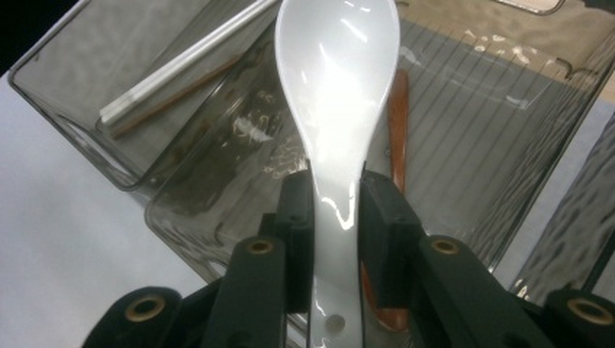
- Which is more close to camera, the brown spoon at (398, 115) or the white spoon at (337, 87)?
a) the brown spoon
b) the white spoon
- b
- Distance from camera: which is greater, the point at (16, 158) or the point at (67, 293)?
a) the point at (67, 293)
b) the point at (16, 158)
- b
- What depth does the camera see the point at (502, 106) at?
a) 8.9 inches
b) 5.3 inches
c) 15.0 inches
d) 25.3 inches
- a
